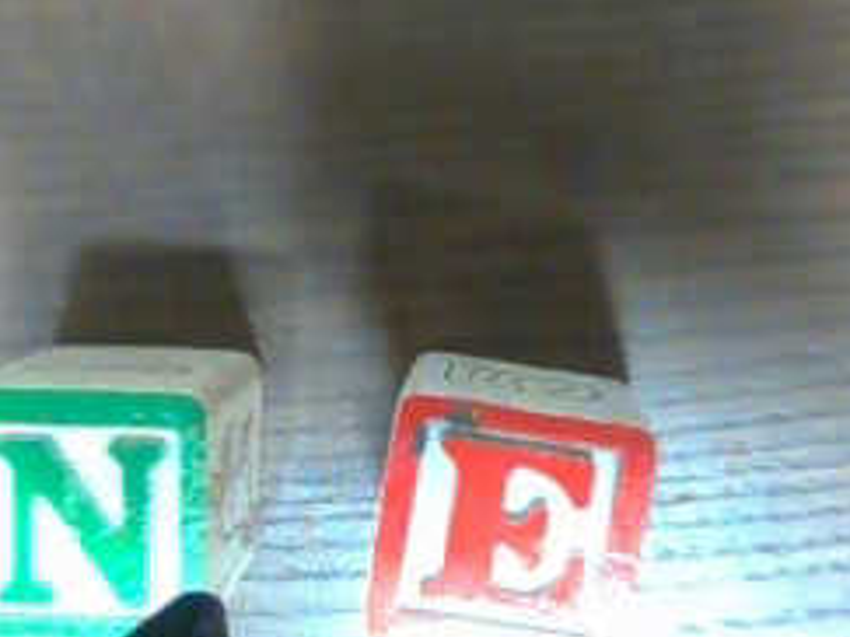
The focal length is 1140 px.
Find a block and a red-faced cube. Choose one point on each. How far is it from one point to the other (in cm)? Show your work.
Block: pixel (103, 435), depth ≈ 12.7 cm
Red-faced cube: pixel (515, 498), depth ≈ 12.8 cm
Offset in the image plane ≈ 4.7 cm
Depth offset = 12.8 − 12.7 = 0.1 cm
Straight-line distance = √(offset in the image plane² + depth offset²) = √(4.7² + 0.1²) = 4.7 cm
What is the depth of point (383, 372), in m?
0.158
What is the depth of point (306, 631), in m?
0.160
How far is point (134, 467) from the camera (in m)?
0.127
